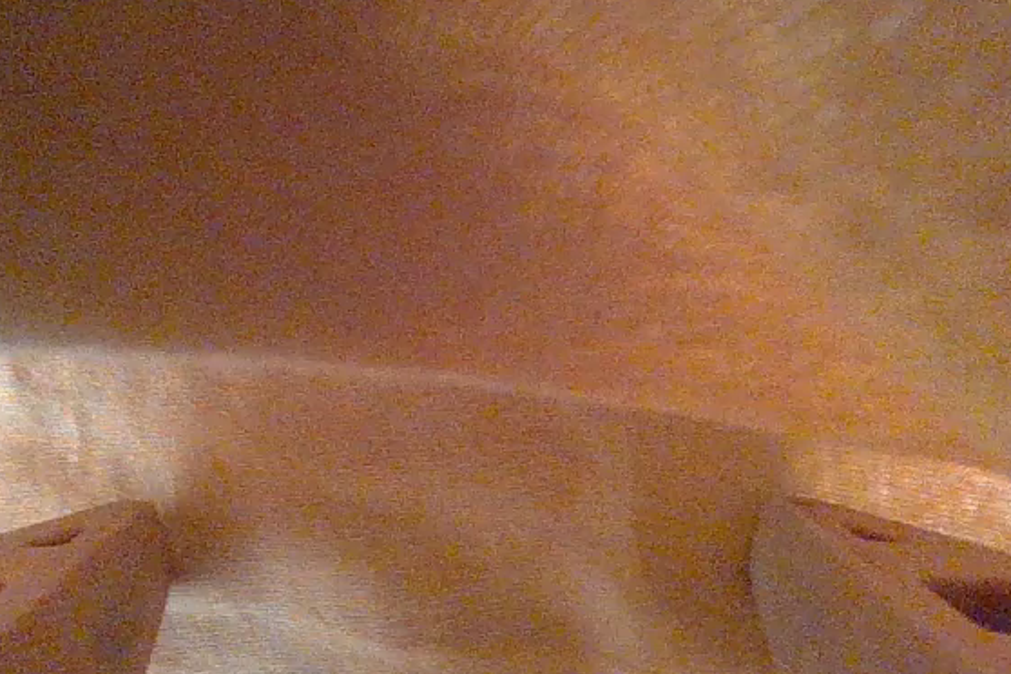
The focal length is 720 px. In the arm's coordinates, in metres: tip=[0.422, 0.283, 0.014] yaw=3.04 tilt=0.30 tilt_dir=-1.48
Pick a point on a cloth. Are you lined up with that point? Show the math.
Cloth: at (336, 191)
Where the gripper would land: (461, 539)
Error right in the image ≈ -0.015 m
Error up in the image ≈ 0.046 m
Image right, in the arm's axes = (cos(yaw), sin(yaw)) = (cos(3.04), sin(3.04)) = (-0.995, 0.101)
Image up, in the arm's axes = (-sin(yaw), cos(yaw)) = (-0.101, -0.995)
Move = error right · image right + error up · image up = -0.015 · (-0.995, 0.101) + 0.046 · (-0.101, -0.995) = (0.010, -0.047) m
Goal = tip + move = (0.422, 0.283) + (0.010, -0.047) = (0.432, 0.236) m
Distance to move = √(0.010² + (-0.047)²) = 0.048 m
Lined up (within 0.02 m)? 0.048 ≥ 0.02, so no
